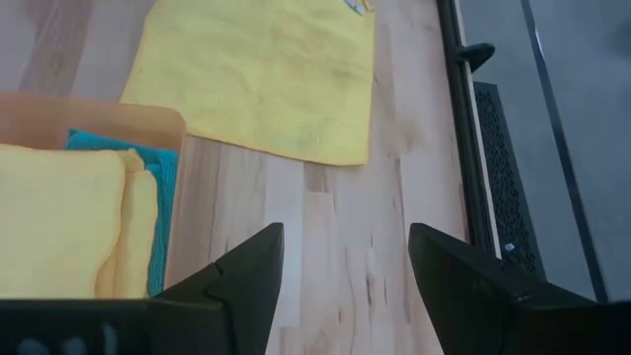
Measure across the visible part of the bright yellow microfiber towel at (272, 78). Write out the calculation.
True size ≈ 30.5 cm
Edges: (132, 70), (371, 84)
Apparent size = √((371 - 132)² + (84 - 70)²) = 239 px
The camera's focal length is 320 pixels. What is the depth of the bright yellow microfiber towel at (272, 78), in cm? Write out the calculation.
Depth = focal length · true size / apparent size = 320 · 30.5 / 239 = 40.8 cm
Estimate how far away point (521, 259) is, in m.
0.755
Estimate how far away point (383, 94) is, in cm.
45.6
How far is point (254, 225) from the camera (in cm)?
35.4
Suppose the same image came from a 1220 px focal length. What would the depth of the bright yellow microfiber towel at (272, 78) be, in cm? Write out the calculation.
Depth = focal length · true size / apparent size = 1220 · 30.5 / 239 = 155.7 cm
